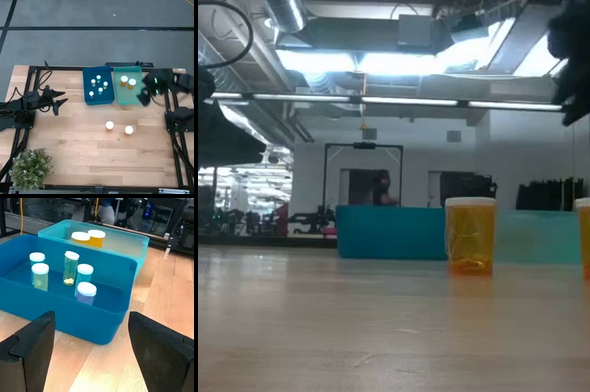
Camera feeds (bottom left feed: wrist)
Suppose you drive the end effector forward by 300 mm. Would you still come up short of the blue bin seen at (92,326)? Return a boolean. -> false
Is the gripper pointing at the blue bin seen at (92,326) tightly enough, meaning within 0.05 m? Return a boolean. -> false
